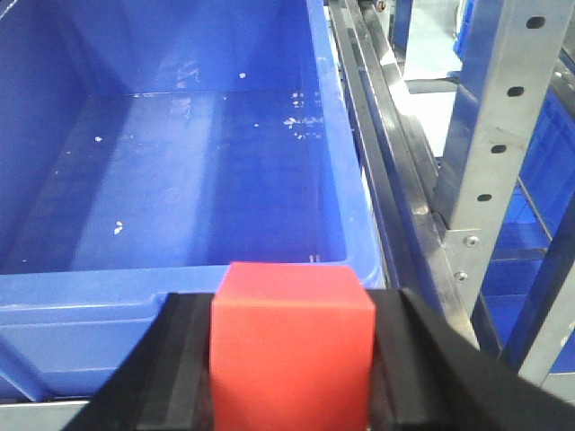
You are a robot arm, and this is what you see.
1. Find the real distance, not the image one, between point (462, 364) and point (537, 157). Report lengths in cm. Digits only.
83.6
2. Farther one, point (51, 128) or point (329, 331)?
point (51, 128)
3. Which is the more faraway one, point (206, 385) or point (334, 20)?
point (334, 20)
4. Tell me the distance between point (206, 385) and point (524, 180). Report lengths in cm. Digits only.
89.5
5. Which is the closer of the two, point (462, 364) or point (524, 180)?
point (462, 364)
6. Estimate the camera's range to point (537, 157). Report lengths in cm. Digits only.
79.4
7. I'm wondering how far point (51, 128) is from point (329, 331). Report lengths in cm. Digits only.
56.1
